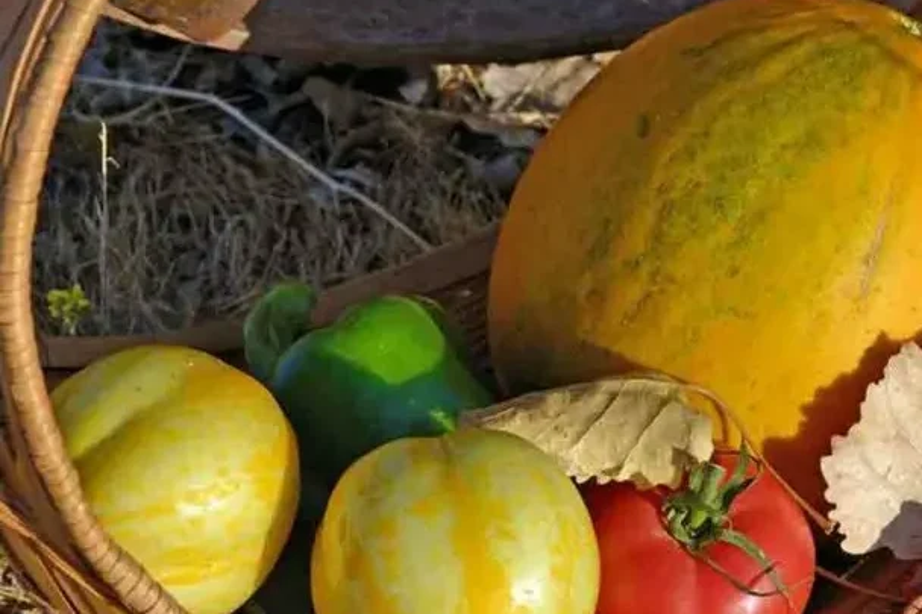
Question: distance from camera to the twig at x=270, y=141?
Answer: 135.1 cm

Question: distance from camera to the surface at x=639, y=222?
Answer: 96.8 cm

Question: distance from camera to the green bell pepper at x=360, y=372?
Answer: 98.9 cm

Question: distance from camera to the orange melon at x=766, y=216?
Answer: 95.7 cm

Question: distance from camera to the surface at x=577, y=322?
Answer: 98.1 cm

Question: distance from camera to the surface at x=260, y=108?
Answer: 138.1 cm

